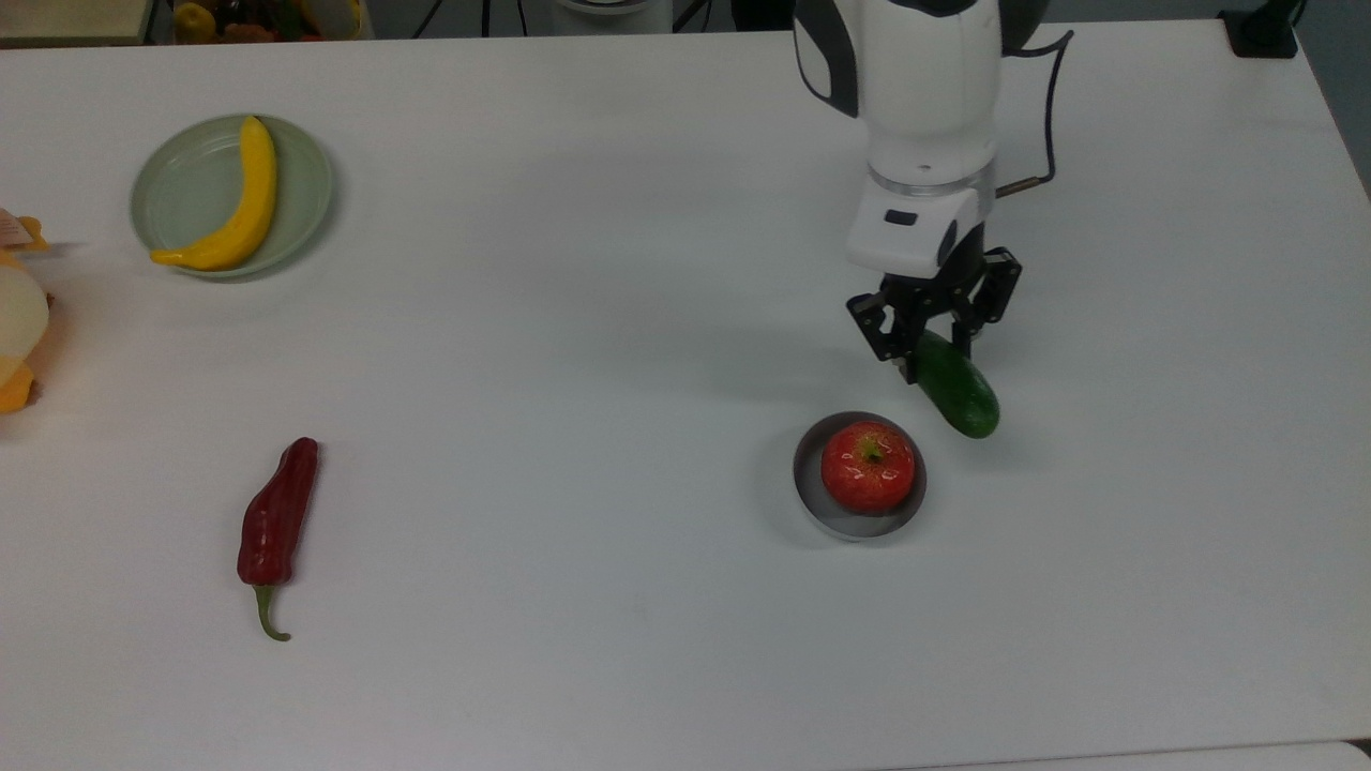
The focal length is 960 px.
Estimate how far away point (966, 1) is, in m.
0.56
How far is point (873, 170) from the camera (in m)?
0.66
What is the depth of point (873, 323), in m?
0.76
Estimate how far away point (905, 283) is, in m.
0.72
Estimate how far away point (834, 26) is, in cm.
63.3
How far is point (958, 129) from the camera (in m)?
0.60
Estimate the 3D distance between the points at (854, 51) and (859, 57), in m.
0.01
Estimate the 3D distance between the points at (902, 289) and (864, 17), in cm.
22.3
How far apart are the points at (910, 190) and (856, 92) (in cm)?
7.5
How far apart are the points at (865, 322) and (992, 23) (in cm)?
25.0
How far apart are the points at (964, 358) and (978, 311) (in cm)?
4.6
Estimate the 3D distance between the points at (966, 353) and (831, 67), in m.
0.29
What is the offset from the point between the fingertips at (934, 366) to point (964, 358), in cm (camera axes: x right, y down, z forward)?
2.2, -0.7, -1.5
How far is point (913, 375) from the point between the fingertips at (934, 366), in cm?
2.9
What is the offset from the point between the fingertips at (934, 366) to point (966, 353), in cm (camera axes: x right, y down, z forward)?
2.3, -1.1, -1.8
